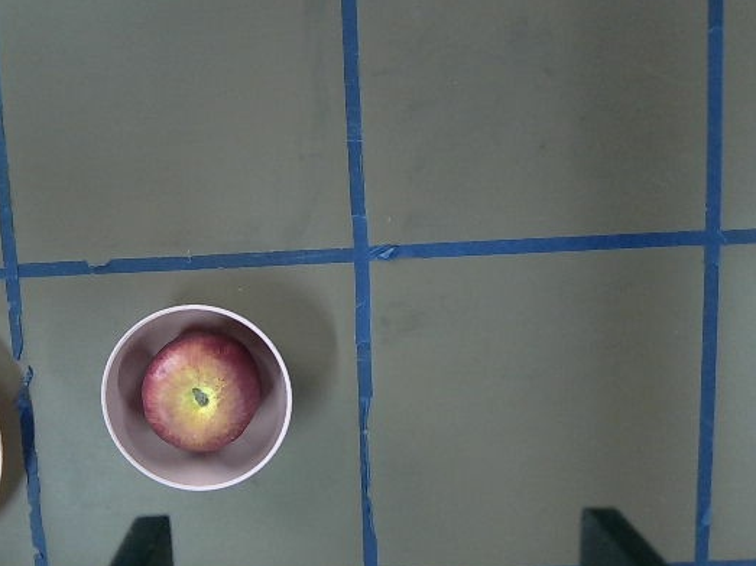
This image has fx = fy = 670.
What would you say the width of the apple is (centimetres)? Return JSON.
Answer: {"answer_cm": 7.1}
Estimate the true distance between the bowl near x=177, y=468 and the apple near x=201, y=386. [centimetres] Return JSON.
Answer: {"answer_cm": 6.9}
